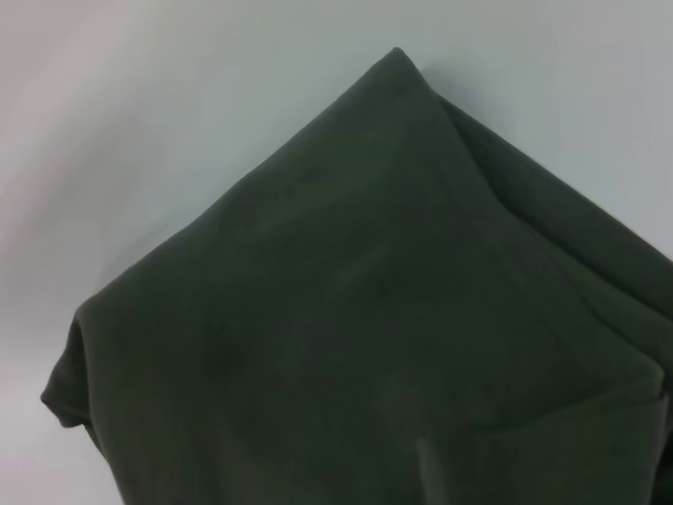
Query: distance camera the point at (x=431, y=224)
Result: 0.284m
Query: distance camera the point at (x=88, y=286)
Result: 0.347m
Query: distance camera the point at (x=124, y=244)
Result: 0.349m
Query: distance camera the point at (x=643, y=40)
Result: 0.312m
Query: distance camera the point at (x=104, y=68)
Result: 0.385m
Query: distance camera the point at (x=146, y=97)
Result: 0.372m
